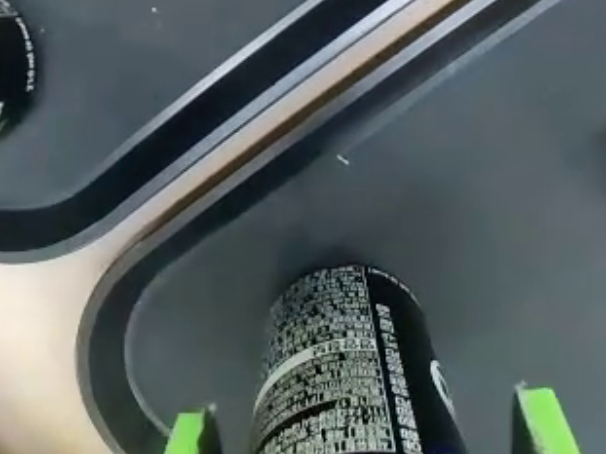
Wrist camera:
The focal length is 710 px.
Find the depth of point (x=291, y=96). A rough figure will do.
It's about 21 cm away.
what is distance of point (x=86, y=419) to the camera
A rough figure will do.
The depth is 25 cm.
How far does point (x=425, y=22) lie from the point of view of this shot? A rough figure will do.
20 cm or so.
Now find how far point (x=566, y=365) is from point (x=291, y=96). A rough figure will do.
approx 14 cm
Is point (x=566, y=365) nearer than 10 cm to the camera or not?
Nope
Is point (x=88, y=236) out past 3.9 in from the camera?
Yep
